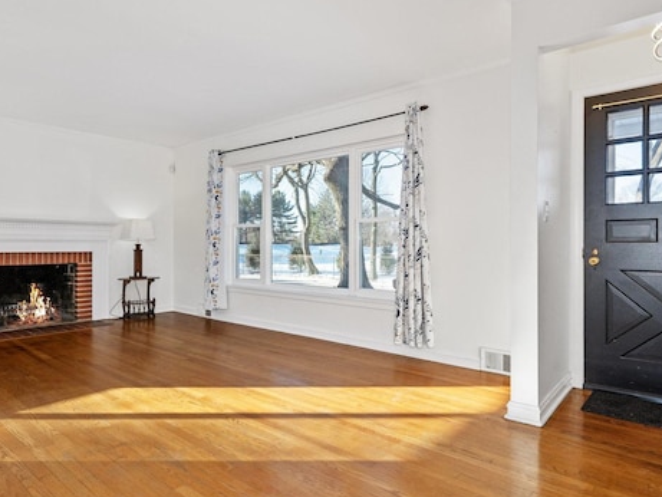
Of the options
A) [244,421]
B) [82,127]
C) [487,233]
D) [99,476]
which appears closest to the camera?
[99,476]

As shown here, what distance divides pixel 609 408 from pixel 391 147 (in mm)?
2844

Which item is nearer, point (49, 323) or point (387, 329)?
point (387, 329)

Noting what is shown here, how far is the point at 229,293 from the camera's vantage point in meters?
6.18

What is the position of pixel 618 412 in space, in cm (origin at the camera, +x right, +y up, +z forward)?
(180, -103, 297)

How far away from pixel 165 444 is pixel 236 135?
4.45m

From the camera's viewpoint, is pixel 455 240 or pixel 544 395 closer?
pixel 544 395

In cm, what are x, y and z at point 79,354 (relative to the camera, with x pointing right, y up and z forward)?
(-240, -101, 435)

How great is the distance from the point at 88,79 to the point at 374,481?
4020 mm

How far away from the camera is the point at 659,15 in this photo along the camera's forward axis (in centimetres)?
235

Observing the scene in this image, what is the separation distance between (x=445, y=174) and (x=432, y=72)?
888 mm

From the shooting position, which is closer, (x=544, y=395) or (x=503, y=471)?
(x=503, y=471)

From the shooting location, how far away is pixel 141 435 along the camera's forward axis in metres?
2.55

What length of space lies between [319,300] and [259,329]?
0.99 metres

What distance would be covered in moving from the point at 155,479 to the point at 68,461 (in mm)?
504

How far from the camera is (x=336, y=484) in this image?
2.08 m

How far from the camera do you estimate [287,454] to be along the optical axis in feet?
7.75

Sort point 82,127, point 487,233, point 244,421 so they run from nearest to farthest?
point 244,421, point 487,233, point 82,127

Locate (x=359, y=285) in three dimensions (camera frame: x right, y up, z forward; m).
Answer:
(0.30, -0.38, 4.88)

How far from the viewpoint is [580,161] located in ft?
11.4

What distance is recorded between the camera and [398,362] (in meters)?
4.17

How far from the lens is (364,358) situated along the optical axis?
4315mm

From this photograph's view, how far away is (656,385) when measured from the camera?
10.5ft
